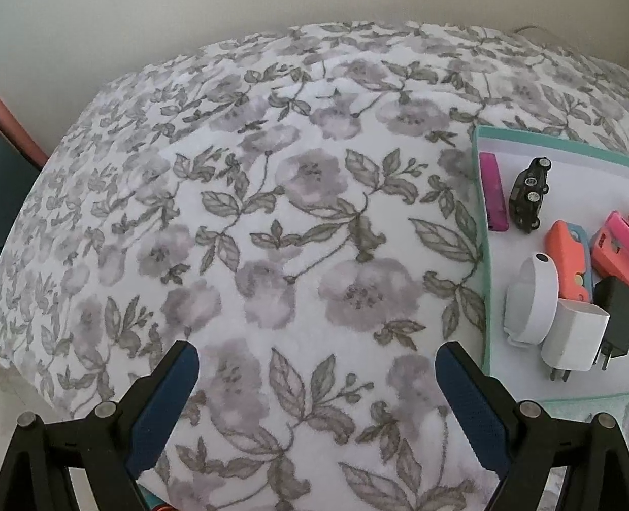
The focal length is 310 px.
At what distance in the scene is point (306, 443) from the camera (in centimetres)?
19.3

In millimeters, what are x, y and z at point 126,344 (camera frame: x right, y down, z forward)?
(-187, 88, 261)

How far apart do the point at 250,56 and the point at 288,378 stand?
504 mm

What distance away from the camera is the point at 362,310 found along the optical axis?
22.9 centimetres

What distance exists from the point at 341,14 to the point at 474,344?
1.885ft

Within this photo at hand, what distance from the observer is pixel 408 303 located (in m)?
0.223

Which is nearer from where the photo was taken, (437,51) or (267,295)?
(267,295)

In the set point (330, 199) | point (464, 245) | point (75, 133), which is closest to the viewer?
point (464, 245)

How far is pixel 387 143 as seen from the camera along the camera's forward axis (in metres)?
0.294

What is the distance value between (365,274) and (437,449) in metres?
0.144

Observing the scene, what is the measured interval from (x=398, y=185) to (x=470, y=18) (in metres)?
0.428

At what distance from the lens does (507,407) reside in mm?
66

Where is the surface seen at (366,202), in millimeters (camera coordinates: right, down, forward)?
(46, -46, 269)

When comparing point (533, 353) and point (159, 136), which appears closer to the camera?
point (533, 353)

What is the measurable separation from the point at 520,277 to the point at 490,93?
0.812ft

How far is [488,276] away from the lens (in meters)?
0.193

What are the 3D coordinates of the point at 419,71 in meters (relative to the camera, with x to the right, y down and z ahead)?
(0.133, -0.236, 0.334)

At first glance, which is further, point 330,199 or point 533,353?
point 330,199

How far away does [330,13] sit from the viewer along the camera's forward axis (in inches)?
17.87

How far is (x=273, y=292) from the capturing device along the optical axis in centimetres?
25.2

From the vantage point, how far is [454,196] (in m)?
0.253

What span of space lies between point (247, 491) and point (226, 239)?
22.0 centimetres

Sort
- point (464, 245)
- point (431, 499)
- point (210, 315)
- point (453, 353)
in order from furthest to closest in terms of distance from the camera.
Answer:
1. point (210, 315)
2. point (464, 245)
3. point (431, 499)
4. point (453, 353)
